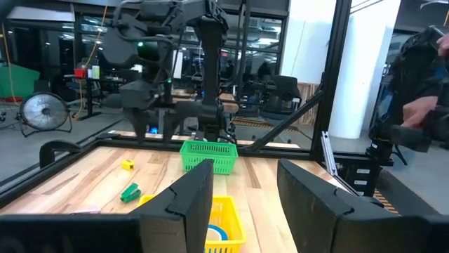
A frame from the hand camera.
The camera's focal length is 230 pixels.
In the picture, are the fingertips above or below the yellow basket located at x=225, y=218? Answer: above
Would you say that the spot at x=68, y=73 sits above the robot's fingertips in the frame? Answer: yes
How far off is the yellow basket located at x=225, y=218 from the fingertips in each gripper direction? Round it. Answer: left 0.01 meters, then down 0.22 meters, then forward 0.22 meters
